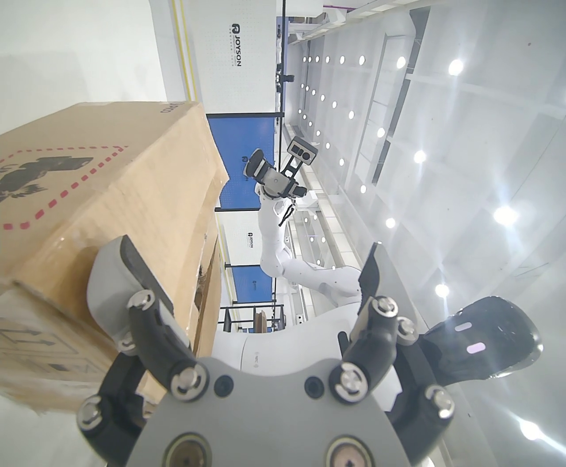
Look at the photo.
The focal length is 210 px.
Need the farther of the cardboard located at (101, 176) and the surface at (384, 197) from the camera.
The surface at (384, 197) sits farther back.
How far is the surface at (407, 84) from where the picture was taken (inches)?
About 185.0 in from the camera.
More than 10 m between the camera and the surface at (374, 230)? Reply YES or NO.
NO.
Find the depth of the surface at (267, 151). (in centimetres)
298.0 cm, roughly.
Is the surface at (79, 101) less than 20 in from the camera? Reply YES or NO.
YES.
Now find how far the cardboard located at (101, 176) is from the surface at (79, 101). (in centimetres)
26.5 cm
